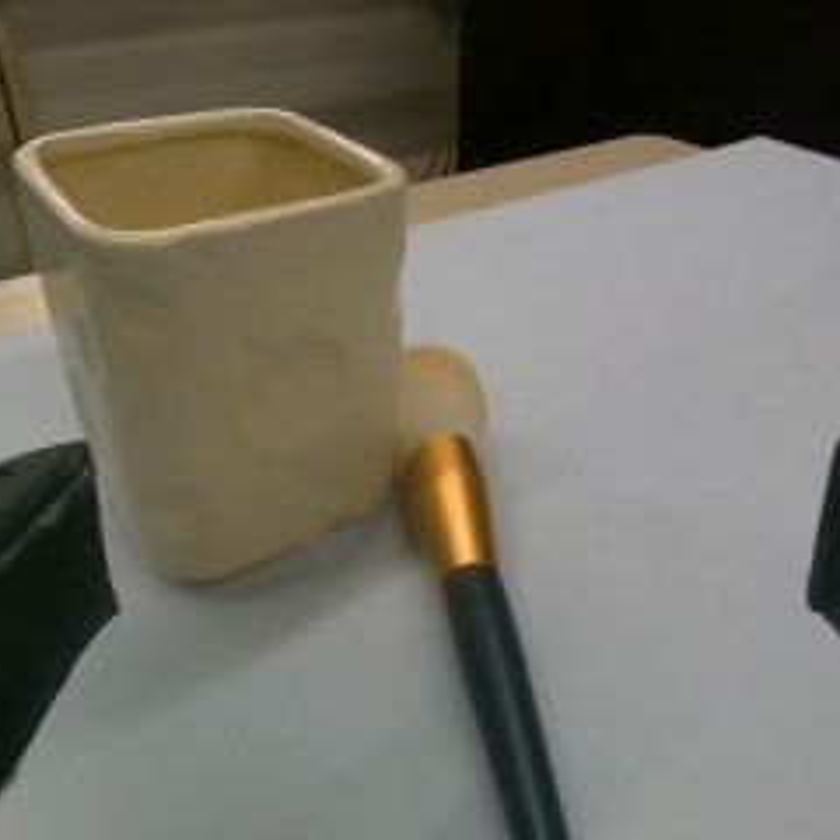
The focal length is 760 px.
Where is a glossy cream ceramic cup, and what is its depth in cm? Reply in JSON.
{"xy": [215, 330], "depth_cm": 16.9}
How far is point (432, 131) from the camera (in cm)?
189.0
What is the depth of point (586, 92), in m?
1.40
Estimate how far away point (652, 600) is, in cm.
22.1
